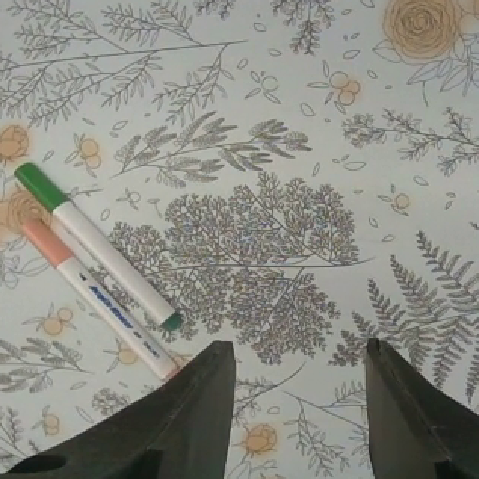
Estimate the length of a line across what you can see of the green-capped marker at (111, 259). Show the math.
Real size ~ 12.4 cm
Edges: (21, 166), (177, 328)
Size in pixels = sqrt((177 - 21)**2 + (328 - 166)**2) = 225 px
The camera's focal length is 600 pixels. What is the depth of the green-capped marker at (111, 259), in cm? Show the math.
Depth = focal length * real size / size in pixels = 600 * 12.4 / 225 = 33.1 cm
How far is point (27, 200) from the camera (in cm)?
33.6
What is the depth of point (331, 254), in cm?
32.9
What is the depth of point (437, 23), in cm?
30.3
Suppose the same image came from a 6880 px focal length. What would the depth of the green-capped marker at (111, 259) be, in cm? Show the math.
Depth = focal length * real size / size in pixels = 6880 * 12.4 / 225 = 379.2 cm
